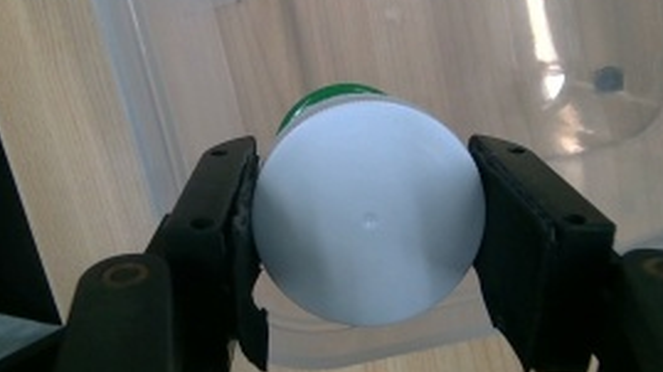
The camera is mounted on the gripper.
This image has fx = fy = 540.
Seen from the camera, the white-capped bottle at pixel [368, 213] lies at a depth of 86 mm.
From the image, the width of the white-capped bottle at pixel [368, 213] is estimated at 37 mm.
